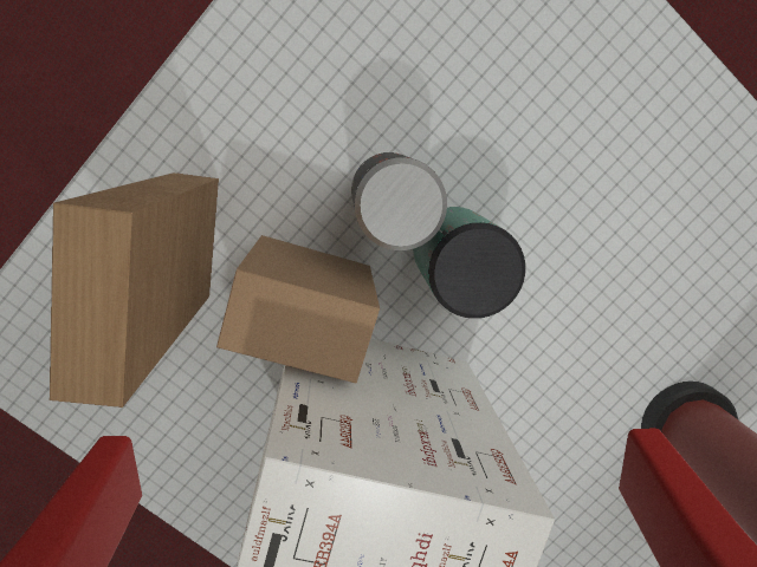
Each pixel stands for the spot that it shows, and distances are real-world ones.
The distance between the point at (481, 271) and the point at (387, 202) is 3.5 inches.
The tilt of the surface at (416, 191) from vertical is 90°.
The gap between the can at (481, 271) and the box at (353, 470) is 2.6 inches.
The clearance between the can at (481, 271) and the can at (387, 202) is 0.3 inches.
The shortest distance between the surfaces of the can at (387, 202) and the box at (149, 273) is 4.5 inches.
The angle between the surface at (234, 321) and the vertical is 90°.
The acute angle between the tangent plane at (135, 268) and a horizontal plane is 90°.
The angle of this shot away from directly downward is 14°.
